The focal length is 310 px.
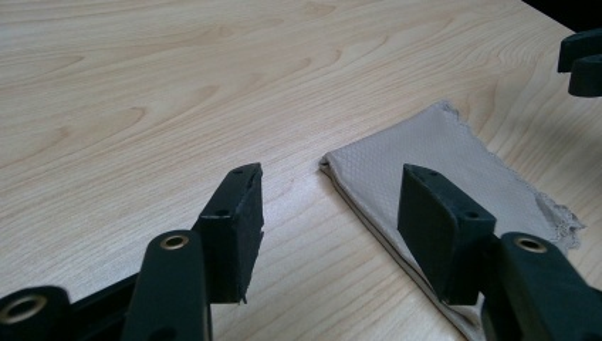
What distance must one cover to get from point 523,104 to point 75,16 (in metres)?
0.380

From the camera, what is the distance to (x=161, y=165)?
173mm

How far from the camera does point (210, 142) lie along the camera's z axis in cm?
18.9

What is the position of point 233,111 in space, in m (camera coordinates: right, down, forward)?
(-0.045, -0.040, 0.207)

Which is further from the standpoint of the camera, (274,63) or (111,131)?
(274,63)

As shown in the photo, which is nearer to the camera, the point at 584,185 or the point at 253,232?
the point at 253,232

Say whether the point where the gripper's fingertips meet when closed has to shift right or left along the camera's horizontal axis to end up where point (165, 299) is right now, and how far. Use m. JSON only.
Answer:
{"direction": "left", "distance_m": 0.033}

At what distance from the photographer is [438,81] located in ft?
0.892

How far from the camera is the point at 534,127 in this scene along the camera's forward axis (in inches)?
10.23

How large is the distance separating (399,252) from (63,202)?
0.173 m

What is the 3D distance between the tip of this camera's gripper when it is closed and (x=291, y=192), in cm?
6.8

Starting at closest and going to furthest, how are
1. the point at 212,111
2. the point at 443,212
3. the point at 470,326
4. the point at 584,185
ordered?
the point at 443,212, the point at 470,326, the point at 212,111, the point at 584,185

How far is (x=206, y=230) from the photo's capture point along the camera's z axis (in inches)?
2.84

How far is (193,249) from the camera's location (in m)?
0.066

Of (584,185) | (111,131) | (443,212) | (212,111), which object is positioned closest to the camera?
(443,212)

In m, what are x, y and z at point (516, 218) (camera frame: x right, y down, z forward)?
(0.138, 0.030, 0.197)

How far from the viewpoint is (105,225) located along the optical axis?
14.9 centimetres

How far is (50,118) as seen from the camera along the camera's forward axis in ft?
0.581

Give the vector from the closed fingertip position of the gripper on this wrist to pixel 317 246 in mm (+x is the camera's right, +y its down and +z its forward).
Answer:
(-1, 32, 49)

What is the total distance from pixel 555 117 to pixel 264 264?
0.292 meters

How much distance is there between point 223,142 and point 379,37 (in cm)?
19.8

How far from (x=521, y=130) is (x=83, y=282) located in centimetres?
31.5

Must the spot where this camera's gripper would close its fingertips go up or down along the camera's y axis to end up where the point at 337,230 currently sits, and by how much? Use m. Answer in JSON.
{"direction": "down", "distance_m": 0.026}

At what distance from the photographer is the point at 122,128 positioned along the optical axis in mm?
183

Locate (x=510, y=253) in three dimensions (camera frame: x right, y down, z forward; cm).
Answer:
(4.2, 1.7, 6.2)

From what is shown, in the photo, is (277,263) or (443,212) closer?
(443,212)
